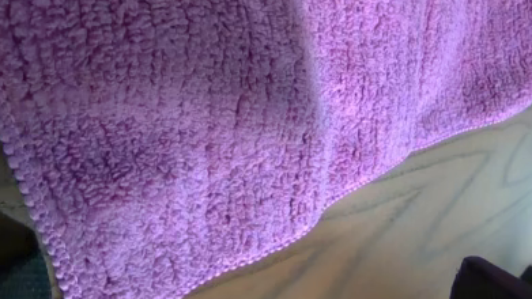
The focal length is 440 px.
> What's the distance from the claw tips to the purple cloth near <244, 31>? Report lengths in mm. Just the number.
58
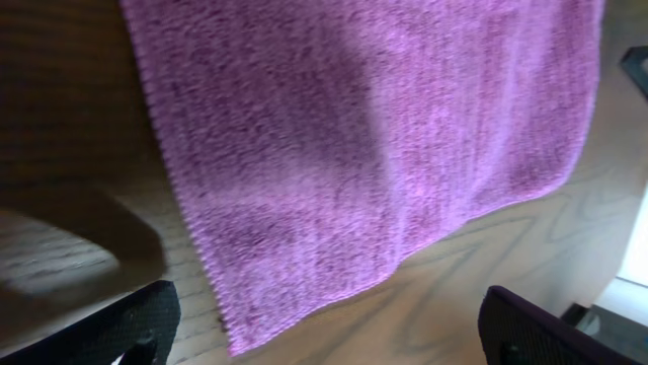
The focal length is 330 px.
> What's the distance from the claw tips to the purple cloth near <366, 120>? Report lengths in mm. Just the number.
73
